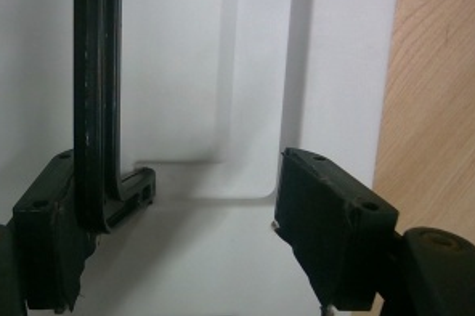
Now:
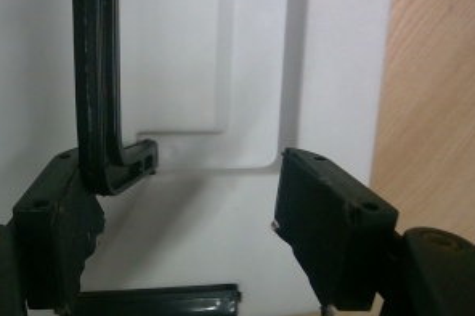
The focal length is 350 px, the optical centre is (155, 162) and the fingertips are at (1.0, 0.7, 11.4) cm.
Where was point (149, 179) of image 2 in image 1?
[146, 209]
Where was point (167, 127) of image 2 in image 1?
[165, 156]
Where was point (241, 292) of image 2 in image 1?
out of view
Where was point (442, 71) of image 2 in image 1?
[438, 102]
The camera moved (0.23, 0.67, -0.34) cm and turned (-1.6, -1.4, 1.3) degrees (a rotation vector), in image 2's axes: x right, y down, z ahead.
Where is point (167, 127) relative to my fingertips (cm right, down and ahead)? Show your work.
Match in image 1: (165, 156)
Lens distortion: small
Corrected for the turn = (165, 156) rotated by (1.6, 1.4, -1.3) degrees = (173, 146)
Disparity in y = 146 − 127 = 19 px
Pixels from centre = 146 − 162 = -16 px
Depth = (focal length × move down − pixels from centre × move ahead) ÷ disparity = (350 × 0.67 − (-16) × (-0.34)) ÷ 19 = (234.5 − 5.44) ÷ 19 = 229.06 ÷ 19 = 12.1 cm
Right of the camera = (x − centre x) × depth ÷ focal length = (167 − 155) × 12.1 ÷ 350 = 0.4 cm
Down from the camera = (y − centre y) × depth ÷ focal length = (127 − 162) × 12.1 ÷ 350 = -1.2 cm
Offset = (right, down, depth) − fingertips = (0.4, -1.2, 12.1) − (1.0, 0.7, 11.4) = (-0.6, -1.9, 0.7) cm
Would the fingertips close on that exact spot? maybe
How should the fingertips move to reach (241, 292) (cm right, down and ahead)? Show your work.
Match in image 1: out of view, so can't triangulate
Depth by eye ≈ 14.2 cm
Right of the camera = (x − centre x) × depth ÷ focal length = (241 − 155) × 14.2 ÷ 350 = 3.5 cm
Down from the camera = (y − centre y) × depth ÷ focal length = (292 − 162) × 14.2 ÷ 350 = 5.3 cm
Offset = (right, down, depth) − fingertips = (3.5, 5.3, 14.2) − (1.0, 0.7, 11.4) = (2.5, 4.6, 2.8) cm
Would the fingertips close on that exact spot? no
